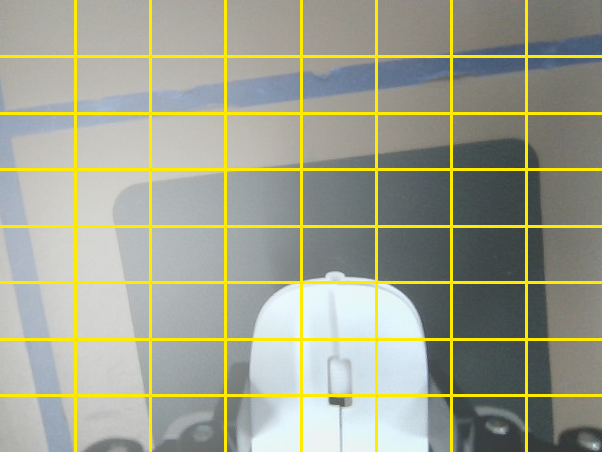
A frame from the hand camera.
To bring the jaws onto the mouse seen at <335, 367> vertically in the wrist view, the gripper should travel 0.017 metres up.
